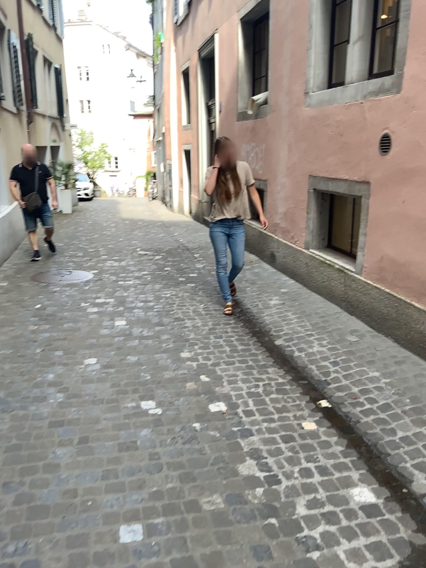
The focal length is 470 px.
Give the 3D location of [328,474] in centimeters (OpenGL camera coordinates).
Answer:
(56, -96, -230)

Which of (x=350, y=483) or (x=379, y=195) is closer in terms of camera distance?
(x=350, y=483)

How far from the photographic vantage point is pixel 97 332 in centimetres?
400

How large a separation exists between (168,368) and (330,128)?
261 centimetres

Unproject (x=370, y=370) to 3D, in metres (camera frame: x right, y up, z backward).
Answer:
(1.10, -0.64, -3.28)

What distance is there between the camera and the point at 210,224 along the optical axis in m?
4.52

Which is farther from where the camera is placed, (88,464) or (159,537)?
(88,464)

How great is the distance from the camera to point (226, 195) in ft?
14.3

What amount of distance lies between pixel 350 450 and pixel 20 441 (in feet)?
5.64

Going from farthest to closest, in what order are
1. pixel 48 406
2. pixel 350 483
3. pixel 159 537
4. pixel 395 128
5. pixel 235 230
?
pixel 235 230, pixel 395 128, pixel 48 406, pixel 350 483, pixel 159 537

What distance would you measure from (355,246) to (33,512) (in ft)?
11.2

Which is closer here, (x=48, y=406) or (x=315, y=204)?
(x=48, y=406)

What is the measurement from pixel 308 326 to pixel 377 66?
2.20 metres

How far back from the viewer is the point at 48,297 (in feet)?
15.9

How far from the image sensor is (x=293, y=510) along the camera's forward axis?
206 cm

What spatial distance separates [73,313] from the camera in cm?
445

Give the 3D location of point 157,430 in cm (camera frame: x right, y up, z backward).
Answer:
(-30, -84, -261)

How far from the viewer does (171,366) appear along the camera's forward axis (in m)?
3.44

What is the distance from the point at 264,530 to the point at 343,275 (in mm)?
2732

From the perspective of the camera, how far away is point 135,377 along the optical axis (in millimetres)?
3232

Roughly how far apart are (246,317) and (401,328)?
1460mm

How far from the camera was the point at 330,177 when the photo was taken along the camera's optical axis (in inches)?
173

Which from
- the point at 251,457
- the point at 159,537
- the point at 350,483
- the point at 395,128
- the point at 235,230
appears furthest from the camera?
the point at 235,230
